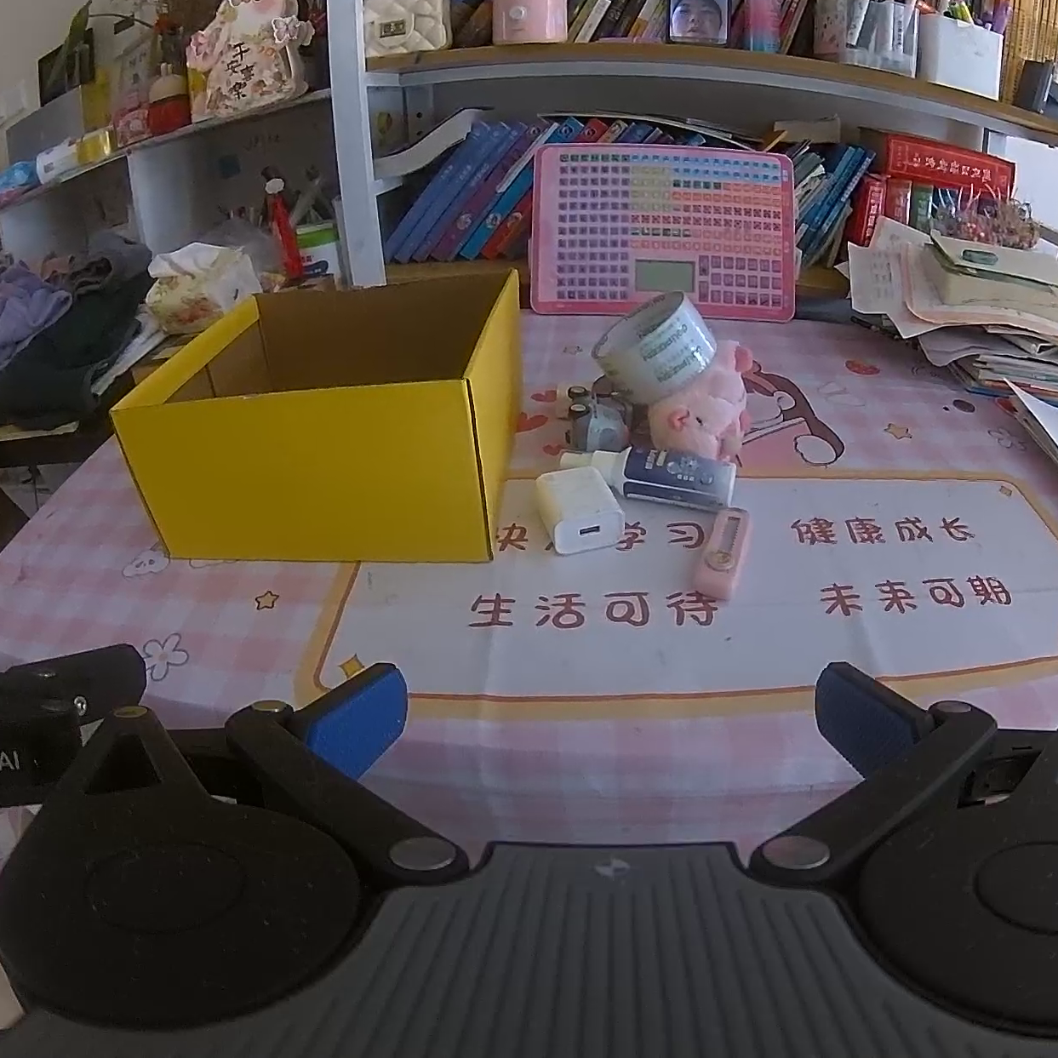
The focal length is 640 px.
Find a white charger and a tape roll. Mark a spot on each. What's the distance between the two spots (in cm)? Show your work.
White charger: pixel (580, 512), depth ≈ 37.6 cm
Tape roll: pixel (656, 348), depth ≈ 41.9 cm
Offset across the image ≈ 12.2 cm
Depth offset = 41.9 - 37.6 = 4.3 cm
Straight-line distance = √(offset across the image² + depth offset²) = √(12.2² + 4.3²) = 12.9 cm
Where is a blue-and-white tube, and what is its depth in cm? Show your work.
Position in the image: (673, 471)
Opposite edges: (560, 461), (733, 487)
Apparent size = √((733 - 560)² + (487 - 461)²) = 175 px
Real size ≈ 11.7 cm
Distance from the camera = focal length · real size / apparent size = 640 · 11.7 / 175 = 42.8 cm
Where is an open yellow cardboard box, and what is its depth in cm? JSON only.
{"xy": [316, 454], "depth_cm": 32.8}
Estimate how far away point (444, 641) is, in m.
0.33
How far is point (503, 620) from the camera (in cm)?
34.0
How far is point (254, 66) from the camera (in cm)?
54.5
